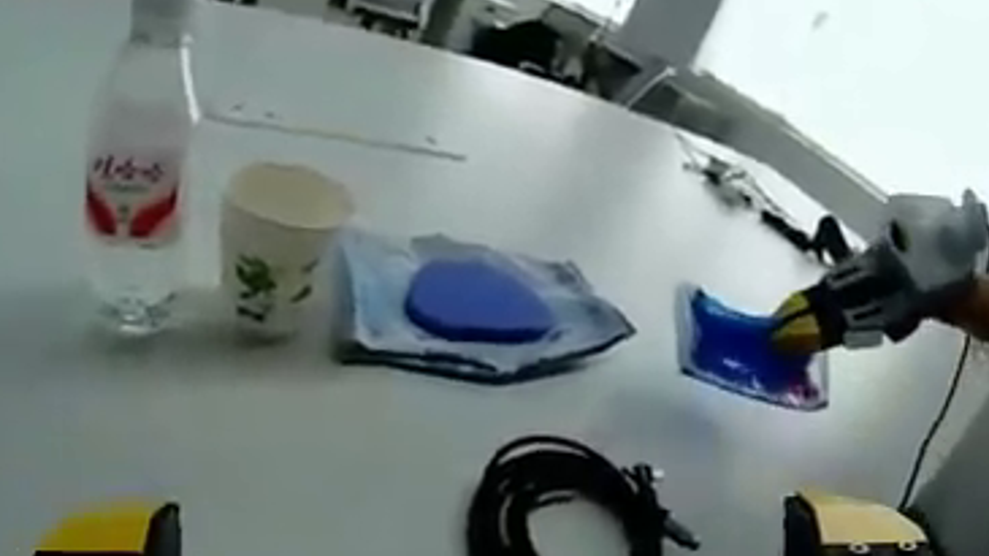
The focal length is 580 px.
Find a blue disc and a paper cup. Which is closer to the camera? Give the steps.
Blue disc: at (478, 310), depth ≈ 38.6 cm
Paper cup: at (277, 248), depth ≈ 26.9 cm
Depths: 26.9 < 38.6
Answer: paper cup
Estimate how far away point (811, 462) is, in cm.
39.8
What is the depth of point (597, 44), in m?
2.708
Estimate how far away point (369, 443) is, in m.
0.273
